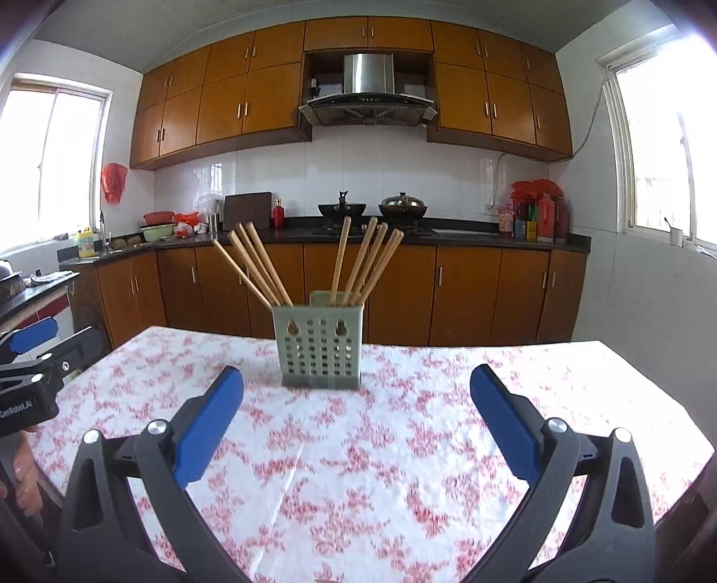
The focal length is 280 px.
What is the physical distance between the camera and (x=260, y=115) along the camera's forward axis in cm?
147.0

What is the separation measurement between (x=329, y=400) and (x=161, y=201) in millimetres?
2667

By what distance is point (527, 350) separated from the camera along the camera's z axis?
1.712 ft

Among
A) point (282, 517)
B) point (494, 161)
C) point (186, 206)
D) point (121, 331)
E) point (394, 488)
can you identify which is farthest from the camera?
point (186, 206)

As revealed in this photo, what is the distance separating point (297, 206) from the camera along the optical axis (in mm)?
1989

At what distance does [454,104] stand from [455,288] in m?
1.196

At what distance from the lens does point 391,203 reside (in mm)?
1630

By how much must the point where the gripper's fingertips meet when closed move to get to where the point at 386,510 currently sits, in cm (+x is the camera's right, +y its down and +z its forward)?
(2.7, 17.8, 7.9)

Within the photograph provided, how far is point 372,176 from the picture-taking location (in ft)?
6.238

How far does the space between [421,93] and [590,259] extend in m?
1.743

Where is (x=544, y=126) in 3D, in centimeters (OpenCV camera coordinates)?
(133.8, -119.0, 136.1)

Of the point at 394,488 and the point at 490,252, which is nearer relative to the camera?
the point at 394,488

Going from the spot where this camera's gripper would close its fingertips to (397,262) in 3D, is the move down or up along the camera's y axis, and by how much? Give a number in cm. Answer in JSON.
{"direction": "up", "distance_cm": 20.5}

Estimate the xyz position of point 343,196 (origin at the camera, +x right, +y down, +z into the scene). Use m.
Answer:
(-0.086, -0.598, 1.634)

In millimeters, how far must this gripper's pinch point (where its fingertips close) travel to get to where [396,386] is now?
322

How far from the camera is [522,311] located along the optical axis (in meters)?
1.546

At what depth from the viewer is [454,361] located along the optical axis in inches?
19.60

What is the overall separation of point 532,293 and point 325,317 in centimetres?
161.8

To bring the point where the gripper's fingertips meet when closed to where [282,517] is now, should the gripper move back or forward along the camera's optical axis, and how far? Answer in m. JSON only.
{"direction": "forward", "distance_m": 0.064}

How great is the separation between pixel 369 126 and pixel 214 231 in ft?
4.753

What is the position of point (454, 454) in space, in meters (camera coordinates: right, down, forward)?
(0.118, 0.195, 0.278)

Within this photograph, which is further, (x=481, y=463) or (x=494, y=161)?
(x=494, y=161)

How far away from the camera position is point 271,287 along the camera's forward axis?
357 millimetres

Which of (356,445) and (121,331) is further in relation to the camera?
(121,331)

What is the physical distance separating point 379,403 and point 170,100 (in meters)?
2.523

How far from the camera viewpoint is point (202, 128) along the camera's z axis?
1.500 metres

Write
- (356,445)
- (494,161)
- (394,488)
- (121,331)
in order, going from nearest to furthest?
1. (394,488)
2. (356,445)
3. (121,331)
4. (494,161)
